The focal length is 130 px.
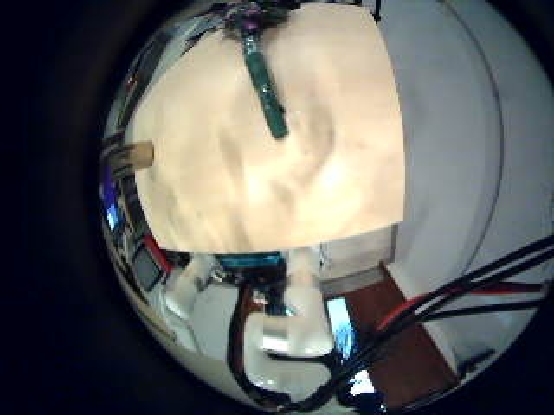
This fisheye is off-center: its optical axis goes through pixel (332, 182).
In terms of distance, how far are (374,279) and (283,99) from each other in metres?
1.855

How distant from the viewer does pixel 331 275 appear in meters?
1.357

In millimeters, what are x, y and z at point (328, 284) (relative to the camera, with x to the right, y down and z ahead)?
(-63, 1294, 1383)

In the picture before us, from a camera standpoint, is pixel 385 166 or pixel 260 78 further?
pixel 385 166

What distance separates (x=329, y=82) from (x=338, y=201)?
297mm

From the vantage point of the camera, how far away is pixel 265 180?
29.2 centimetres

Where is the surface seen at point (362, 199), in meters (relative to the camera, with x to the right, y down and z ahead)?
(0.081, 0.046, 0.347)

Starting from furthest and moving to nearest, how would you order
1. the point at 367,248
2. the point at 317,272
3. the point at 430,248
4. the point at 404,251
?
the point at 367,248 > the point at 404,251 > the point at 430,248 > the point at 317,272

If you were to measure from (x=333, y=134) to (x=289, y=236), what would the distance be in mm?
294

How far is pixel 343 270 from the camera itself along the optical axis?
1.373 m

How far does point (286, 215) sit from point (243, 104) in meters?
0.297

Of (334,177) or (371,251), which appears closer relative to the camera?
(334,177)

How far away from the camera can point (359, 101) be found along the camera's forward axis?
11.04 inches

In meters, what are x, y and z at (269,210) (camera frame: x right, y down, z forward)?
(-0.165, 0.071, 0.311)

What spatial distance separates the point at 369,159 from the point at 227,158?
1.175 feet

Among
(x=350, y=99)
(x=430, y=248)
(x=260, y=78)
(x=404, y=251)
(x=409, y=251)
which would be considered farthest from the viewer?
(x=404, y=251)

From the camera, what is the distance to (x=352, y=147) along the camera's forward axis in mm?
307

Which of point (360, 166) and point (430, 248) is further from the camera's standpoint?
point (430, 248)

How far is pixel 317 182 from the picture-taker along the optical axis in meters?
0.314

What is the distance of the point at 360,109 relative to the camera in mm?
287

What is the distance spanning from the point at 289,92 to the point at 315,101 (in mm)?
64

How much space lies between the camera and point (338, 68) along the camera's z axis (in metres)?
0.250

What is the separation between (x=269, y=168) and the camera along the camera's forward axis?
28.6 centimetres
